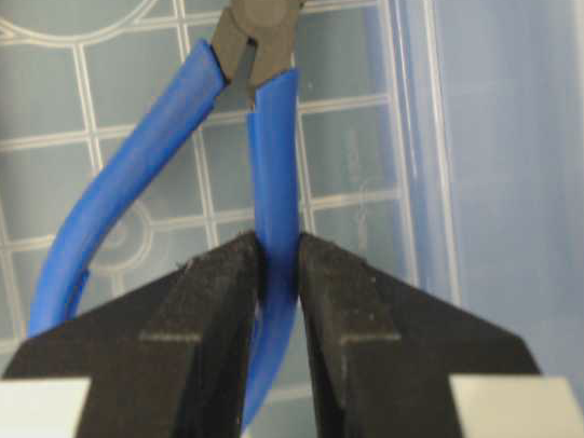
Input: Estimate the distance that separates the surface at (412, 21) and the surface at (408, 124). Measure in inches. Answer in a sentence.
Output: The Euclidean distance from the surface at (412, 21) to the surface at (408, 124) measures 1.1 in.
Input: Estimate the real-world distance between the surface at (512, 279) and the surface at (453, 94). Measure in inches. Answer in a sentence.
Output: Going straight from the surface at (512, 279) to the surface at (453, 94) covers 2.1 in.
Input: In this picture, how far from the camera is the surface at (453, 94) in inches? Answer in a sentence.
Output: From the viewpoint of this photo, the surface at (453, 94) is 7.4 in away.
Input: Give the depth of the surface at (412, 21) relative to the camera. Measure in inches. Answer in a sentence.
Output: From the lens, the surface at (412, 21) is about 7.2 in away.
